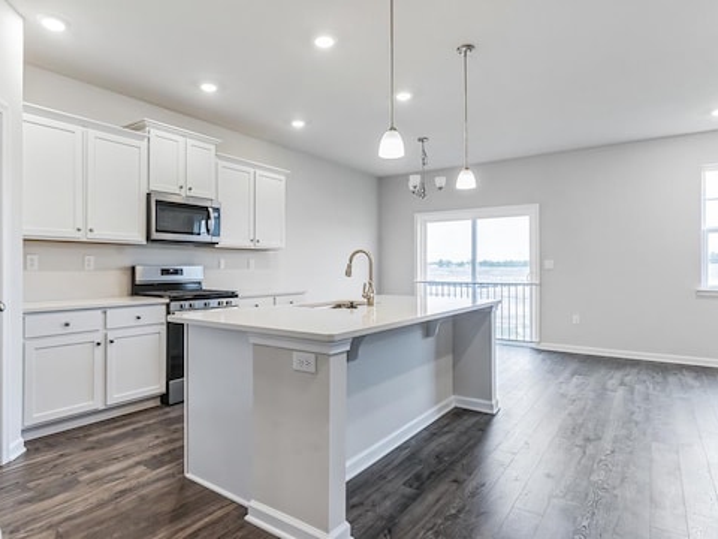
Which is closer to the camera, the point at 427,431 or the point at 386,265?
the point at 427,431

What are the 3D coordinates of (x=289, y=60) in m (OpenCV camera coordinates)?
(-0.51, -1.52, 3.35)

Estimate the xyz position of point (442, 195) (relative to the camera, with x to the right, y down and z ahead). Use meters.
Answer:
(1.24, -1.13, 7.16)

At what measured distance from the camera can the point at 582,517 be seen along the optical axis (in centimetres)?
215

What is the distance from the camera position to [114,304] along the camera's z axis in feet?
10.5

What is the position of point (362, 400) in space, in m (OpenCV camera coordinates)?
(0.01, 0.73, 2.58)

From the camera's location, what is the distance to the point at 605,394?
4.14 metres

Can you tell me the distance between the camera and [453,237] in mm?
7214

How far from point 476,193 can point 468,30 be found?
157 inches

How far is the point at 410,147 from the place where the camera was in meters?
5.85

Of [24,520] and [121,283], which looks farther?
[121,283]

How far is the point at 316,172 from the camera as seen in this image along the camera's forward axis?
6.27 meters

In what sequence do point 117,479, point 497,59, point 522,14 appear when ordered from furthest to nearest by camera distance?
1. point 497,59
2. point 522,14
3. point 117,479

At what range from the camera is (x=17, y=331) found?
2578 mm

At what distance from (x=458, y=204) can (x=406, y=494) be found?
5298 mm

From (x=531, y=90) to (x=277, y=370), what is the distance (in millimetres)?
3373

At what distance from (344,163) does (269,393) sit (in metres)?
5.17

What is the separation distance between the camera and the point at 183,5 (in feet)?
8.62

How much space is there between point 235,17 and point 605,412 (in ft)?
12.4

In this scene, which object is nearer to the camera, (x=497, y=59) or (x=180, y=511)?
(x=180, y=511)

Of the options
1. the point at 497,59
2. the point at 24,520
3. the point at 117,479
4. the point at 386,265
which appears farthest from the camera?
the point at 386,265

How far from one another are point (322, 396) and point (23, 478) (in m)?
1.77

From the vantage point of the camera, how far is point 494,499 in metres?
2.29
